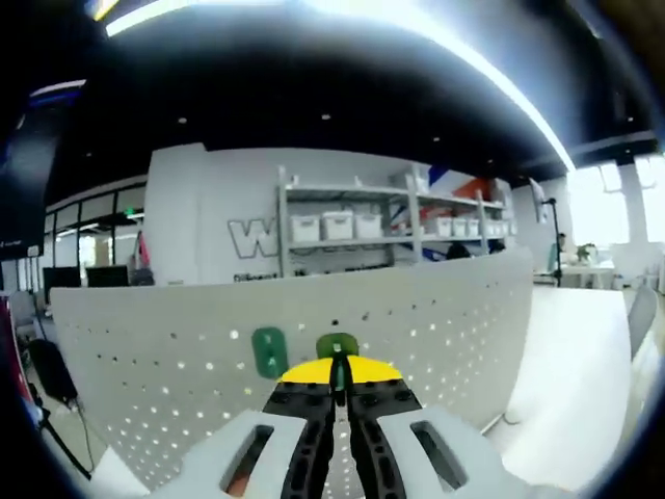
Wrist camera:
- The point at x=457, y=173: how much farther than the point at x=215, y=182, in cm?
- 121 cm
- For this photo, is the point at x=247, y=168 or the point at x=396, y=156 closer to the camera?
- the point at x=247, y=168
- depth check: the point at x=258, y=147 vs the point at x=159, y=263, which is farther
- the point at x=258, y=147
